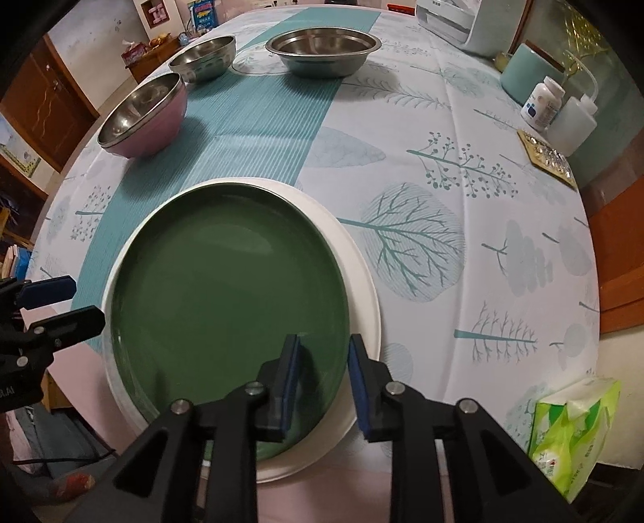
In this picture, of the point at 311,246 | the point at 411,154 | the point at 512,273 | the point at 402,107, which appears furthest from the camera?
the point at 402,107

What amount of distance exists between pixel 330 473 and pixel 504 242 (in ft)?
0.773

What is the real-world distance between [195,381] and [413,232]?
0.621 feet

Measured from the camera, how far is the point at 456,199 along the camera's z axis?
0.619 ft

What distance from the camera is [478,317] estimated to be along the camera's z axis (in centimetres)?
16.1

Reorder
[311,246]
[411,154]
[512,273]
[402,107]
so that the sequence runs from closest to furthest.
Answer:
[311,246]
[512,273]
[411,154]
[402,107]

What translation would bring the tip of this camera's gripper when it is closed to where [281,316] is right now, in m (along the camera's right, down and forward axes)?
(-0.025, -0.014, 0.009)

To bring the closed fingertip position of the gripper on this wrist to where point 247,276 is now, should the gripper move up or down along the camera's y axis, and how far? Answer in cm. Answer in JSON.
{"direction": "up", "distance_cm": 3.7}

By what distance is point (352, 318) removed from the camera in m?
0.147

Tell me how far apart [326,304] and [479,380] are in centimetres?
13.4

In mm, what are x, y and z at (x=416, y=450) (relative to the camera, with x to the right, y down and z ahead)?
(24, 45, 49)

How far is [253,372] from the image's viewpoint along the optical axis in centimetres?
13.1

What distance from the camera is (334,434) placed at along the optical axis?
0.405ft

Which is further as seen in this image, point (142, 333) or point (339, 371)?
point (142, 333)

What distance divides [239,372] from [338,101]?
28.3 cm

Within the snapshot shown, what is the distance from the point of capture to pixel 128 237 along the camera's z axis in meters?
0.188

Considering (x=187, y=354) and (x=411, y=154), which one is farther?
(x=411, y=154)

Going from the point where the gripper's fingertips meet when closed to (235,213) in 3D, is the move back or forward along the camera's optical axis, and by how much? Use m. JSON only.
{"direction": "forward", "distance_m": 0.020}

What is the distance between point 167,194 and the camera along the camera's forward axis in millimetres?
199

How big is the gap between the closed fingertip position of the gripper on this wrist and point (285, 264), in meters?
0.051

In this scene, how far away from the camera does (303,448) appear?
120 millimetres

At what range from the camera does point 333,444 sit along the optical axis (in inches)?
4.84

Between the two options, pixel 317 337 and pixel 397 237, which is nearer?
pixel 317 337

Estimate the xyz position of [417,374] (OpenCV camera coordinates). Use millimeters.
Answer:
(65, 67, 152)

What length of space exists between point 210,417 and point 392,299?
0.137m

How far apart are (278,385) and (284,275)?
0.073 m

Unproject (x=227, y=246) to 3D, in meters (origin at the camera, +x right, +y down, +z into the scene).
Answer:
(-0.062, -0.020, 0.149)
